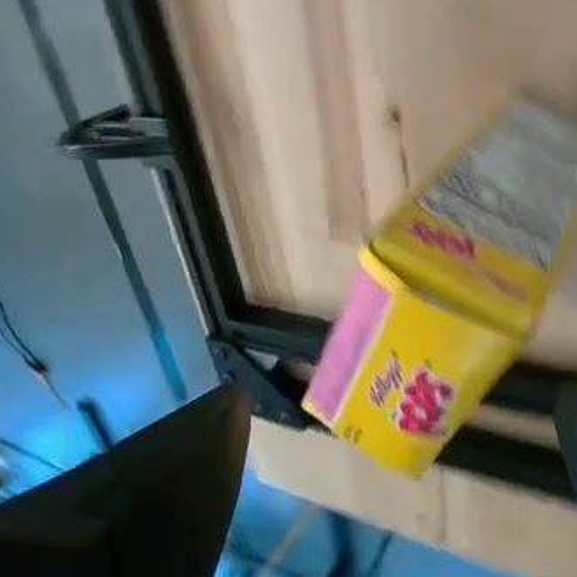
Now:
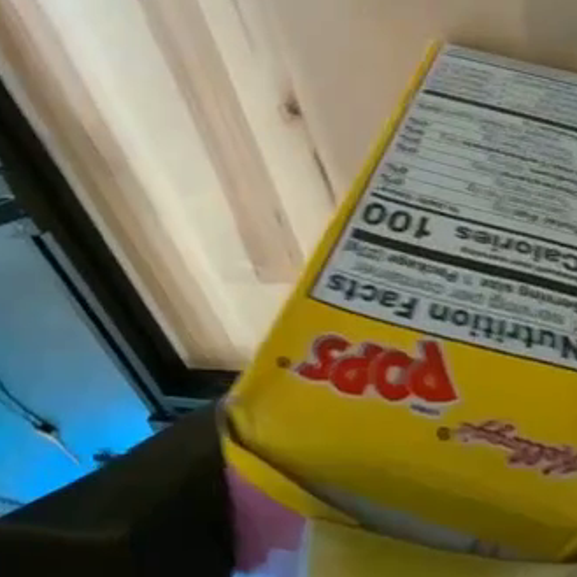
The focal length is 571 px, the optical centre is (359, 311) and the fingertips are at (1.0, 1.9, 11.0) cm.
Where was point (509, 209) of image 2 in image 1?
[528, 195]
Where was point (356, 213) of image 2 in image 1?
[445, 175]
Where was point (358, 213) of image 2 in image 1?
[446, 176]
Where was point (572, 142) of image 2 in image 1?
out of view
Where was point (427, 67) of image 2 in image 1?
[501, 107]
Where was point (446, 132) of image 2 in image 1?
[503, 147]
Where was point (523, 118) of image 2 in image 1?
[553, 151]
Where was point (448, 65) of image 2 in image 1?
[514, 112]
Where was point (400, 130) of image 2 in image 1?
[476, 140]
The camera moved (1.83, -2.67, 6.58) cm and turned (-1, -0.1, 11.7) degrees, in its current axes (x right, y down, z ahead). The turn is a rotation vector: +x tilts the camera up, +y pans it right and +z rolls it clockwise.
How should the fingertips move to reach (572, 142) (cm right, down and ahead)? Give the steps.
In image 1: out of view, so can't triangulate
Estimated depth ~ 11.3 cm
Right of the camera = (x - centre x) * depth / focal length = (572 - 359) * 11.3 / 571 = 4.2 cm
Down from the camera = (y - centre y) * depth / focal length = (142 - 311) * 11.3 / 571 = -3.3 cm
From the fingertips = (right, down, depth) - fingertips = (4.2, -3.3, 11.3) - (1.0, 1.9, 11.0) = (3.2, -5.2, 0.3) cm
Between the fingers? no
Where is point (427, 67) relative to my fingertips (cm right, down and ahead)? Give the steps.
In image 1: (501, 107)
Lens distortion: small
Without the rotation = (501, 107) rotated by (1, 0.1, -11.7) degrees = (457, 71)
Parallax in x = 457 - 427 = 30 px
Pixels from centre = 457 - 359 = 98 px
Depth = (focal length * move right - pixels from centre * move ahead) / parallax = (571 * 1.83 - 98 * 6.58) / 30 = (1044.93 - 644.84) / 30 = 400.09 / 30 = 13.3 cm
Right of the camera = (x - centre x) * depth / focal length = (427 - 359) * 13.3 / 571 = 1.6 cm
Down from the camera = (y - centre y) * depth / focal length = (67 - 311) * 13.3 / 571 = -5.7 cm
From the fingertips = (right, down, depth) - fingertips = (1.6, -5.7, 13.3) - (1.0, 1.9, 11.0) = (0.6, -7.6, 2.3) cm
Between the fingers? no
